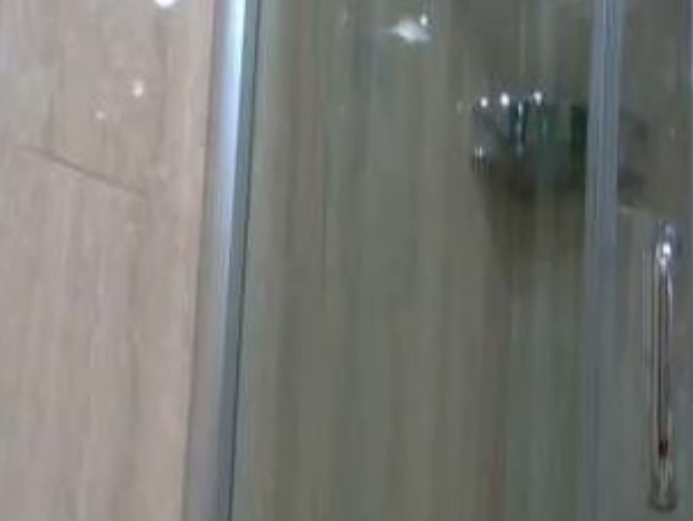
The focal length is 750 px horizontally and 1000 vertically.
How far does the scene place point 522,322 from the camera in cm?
63.8

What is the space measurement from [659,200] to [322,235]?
28.7cm

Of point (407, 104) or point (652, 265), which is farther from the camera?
point (407, 104)

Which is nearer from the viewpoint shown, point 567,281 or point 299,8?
point 567,281

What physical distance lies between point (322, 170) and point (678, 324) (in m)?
0.327

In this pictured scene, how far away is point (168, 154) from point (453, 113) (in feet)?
0.899

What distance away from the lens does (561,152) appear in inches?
25.50

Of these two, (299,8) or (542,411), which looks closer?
(542,411)

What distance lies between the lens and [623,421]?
582 millimetres

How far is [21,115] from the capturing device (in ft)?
1.996

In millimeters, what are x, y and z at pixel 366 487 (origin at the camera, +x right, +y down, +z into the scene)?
(17, 153, 676)

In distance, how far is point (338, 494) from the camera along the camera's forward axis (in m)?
0.687

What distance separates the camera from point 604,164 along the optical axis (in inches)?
24.46

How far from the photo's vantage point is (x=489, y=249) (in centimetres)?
66.2

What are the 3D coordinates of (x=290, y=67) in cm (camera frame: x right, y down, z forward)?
(-6.1, -15.1, 80.0)

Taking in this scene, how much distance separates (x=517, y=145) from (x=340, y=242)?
0.556 ft

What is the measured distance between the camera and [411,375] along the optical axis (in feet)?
2.212

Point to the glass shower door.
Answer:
(657, 333)
